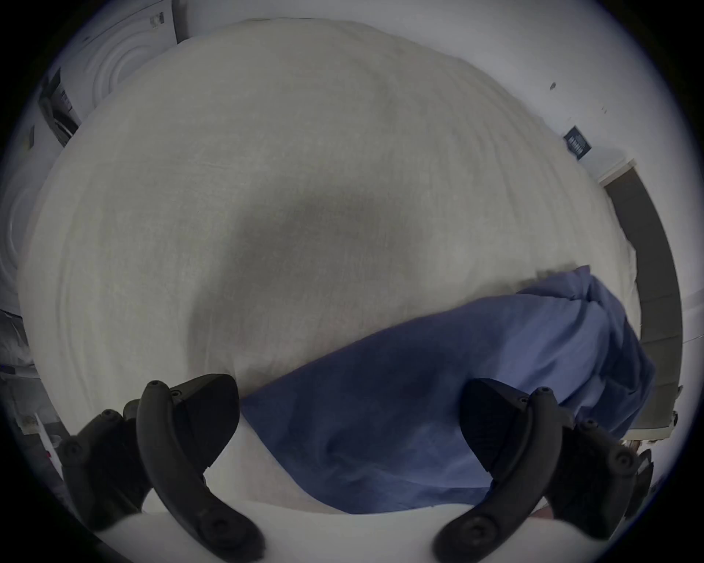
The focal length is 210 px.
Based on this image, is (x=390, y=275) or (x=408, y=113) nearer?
(x=390, y=275)

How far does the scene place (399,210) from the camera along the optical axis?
120mm

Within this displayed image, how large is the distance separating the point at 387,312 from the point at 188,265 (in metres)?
0.113

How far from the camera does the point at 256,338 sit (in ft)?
0.305

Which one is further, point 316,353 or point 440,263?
point 440,263

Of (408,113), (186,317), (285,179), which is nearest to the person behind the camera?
(186,317)

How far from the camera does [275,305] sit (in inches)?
3.85

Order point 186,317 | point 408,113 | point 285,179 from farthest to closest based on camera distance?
point 408,113
point 285,179
point 186,317

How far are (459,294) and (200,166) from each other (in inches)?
7.60

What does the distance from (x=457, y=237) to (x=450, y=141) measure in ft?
0.346

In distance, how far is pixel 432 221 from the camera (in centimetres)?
12.3

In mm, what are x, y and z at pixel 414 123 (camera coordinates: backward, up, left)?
(-146, 143, -55)

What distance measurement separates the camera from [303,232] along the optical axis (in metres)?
0.107

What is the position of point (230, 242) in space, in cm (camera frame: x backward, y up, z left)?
(-9.9, 2.2, 6.6)

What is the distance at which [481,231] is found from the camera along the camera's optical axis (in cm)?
13.0

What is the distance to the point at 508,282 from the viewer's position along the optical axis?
0.126m

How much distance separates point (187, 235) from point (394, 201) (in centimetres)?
12.8

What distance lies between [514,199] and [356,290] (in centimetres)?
18.1

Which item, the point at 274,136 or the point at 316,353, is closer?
the point at 316,353

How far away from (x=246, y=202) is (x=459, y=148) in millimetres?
183

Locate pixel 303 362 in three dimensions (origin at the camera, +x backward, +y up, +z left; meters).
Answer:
(-0.095, -0.039, 0.024)

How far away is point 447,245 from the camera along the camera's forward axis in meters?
0.121

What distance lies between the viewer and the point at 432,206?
0.125 metres
